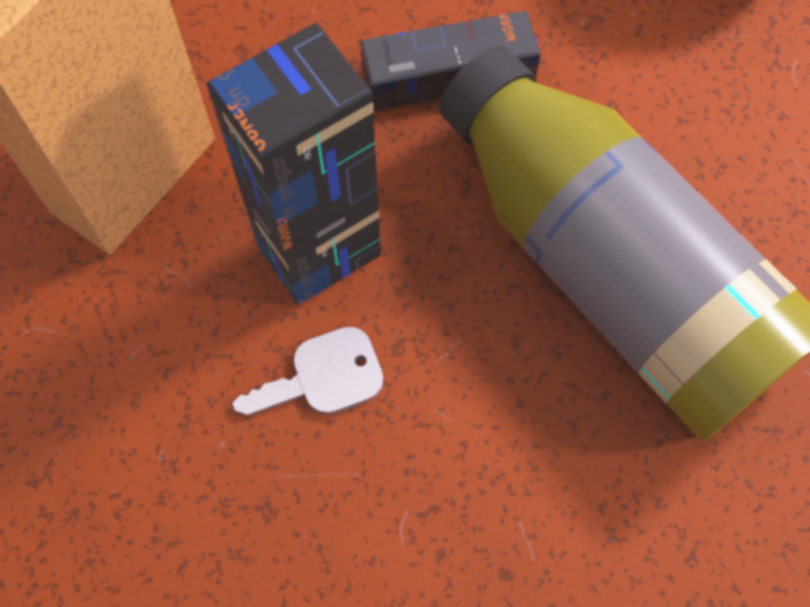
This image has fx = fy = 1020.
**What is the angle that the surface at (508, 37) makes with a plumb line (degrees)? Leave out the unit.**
90

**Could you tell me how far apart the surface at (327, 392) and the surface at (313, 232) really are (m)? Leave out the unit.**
0.053

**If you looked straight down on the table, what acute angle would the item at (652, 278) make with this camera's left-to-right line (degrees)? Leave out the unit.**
52

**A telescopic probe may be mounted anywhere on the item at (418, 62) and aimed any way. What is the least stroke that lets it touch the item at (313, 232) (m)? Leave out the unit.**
0.036

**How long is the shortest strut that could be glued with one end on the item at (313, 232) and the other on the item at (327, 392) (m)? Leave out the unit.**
0.013

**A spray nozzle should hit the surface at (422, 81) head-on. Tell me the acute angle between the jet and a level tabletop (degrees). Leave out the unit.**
1

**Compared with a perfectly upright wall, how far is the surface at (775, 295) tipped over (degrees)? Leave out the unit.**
67

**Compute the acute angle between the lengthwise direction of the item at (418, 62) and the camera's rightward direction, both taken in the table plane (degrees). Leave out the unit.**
12

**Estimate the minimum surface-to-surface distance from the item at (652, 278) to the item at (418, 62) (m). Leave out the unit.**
0.006

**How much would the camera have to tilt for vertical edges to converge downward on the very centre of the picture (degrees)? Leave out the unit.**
22

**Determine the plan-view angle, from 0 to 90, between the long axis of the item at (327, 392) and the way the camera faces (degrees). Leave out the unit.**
69

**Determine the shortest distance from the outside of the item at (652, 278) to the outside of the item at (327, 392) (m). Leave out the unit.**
0.054

